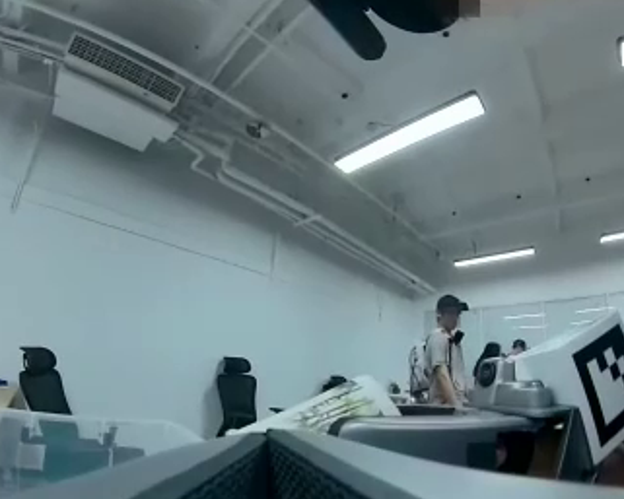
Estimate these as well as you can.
- Tell me the distance between the camera and the point at <247, 94>. (in feet)
- 8.6 feet
- Distance of the point at <152, 288> from the lens (feet)?
- 7.5 feet
- 20 feet: is the point at <380, 226> farther than that from the camera? Reply YES or NO.
- NO
- Any idea how far the point at <273, 441> is from the point at <368, 325> (feet)?
- 14.9 feet
- The point at <368, 325> and the point at <273, 441>: which one is nearer to the camera?
- The point at <273, 441>
- Work out how far the point at <387, 86> is from the point at <152, 288>. (in feet)
- 9.1 feet
